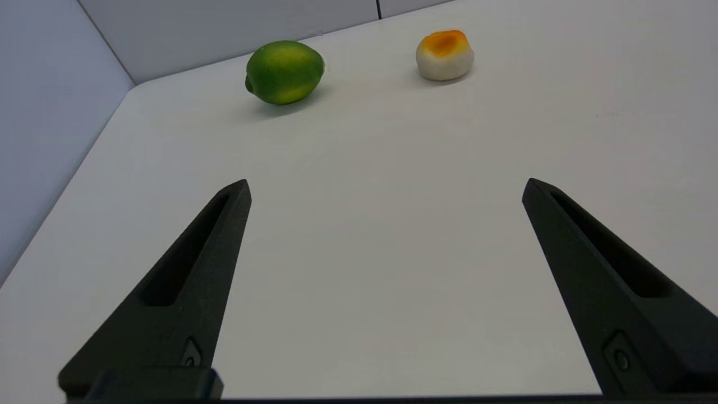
**What's the camera depth reading for the surface at <215, 159>? In cm, please. Digits only.**
37.9

**Find the distance between the surface at <446, 68> and the camera. In cm, please. Digits only.**
38.3

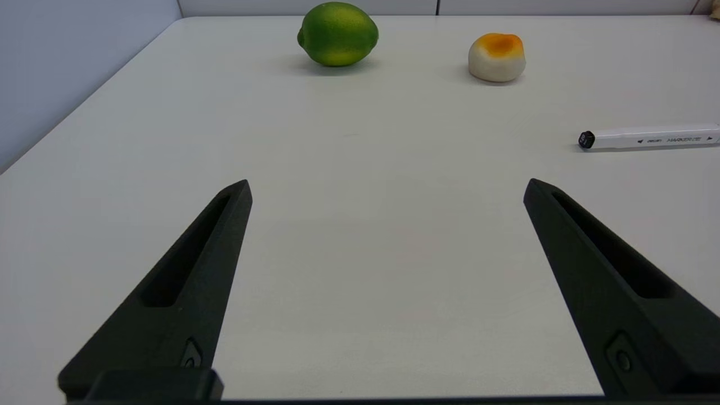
**What's the camera depth reading for the surface at <697, 382>? In cm, please. Digits only.**
6.3

**Find the distance between the surface at <694, 140> and the camera. In cm, please. Digits only.**
30.7

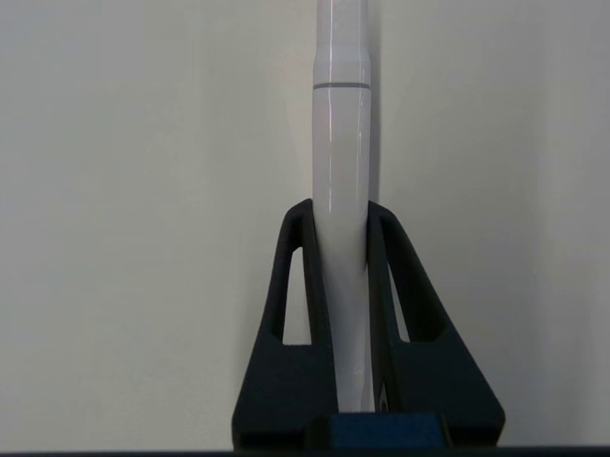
**What's the camera depth reading for the surface at <141, 346>? In cm, please. Digits only.**
15.8

**Find the distance between the surface at <391, 89> and the camera. In cm, please. Digits only.**
14.3

